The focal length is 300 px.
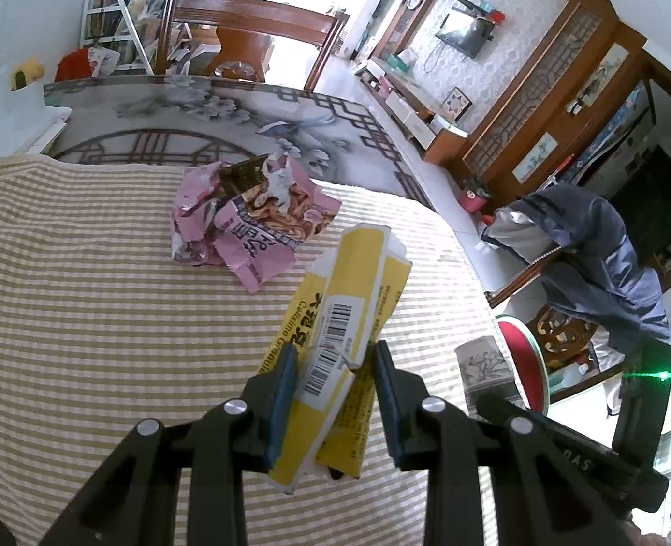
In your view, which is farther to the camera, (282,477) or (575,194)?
(575,194)

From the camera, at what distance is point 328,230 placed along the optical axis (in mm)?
350

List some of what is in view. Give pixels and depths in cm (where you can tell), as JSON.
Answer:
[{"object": "crumpled pink snack wrapper", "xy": [251, 218], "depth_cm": 23.9}, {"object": "striped tablecloth", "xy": [96, 286], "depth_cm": 20.1}, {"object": "wooden chair", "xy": [251, 24], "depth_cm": 45.6}, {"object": "patterned rug", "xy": [241, 112], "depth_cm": 44.2}, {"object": "dark jacket", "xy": [604, 252]}, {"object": "flattened yellow box", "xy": [353, 281], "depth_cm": 12.3}]

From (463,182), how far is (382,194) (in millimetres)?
2112

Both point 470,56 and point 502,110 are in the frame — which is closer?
point 502,110

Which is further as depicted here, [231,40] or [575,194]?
[575,194]

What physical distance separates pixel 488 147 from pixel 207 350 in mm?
2642

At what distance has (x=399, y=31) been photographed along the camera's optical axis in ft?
9.64

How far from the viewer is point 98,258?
21.3 cm

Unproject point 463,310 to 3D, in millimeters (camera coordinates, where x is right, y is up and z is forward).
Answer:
(170, -49, 366)

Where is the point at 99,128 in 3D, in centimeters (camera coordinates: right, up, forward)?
(-35.2, 21.5, 29.9)

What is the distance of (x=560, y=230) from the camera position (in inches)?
22.03

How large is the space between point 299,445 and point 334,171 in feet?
1.32

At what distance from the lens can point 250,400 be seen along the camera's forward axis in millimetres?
84

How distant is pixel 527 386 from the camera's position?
0.53m

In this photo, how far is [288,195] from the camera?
0.27 meters

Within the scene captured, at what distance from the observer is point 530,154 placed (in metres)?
1.84

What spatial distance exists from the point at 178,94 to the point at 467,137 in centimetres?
257.9
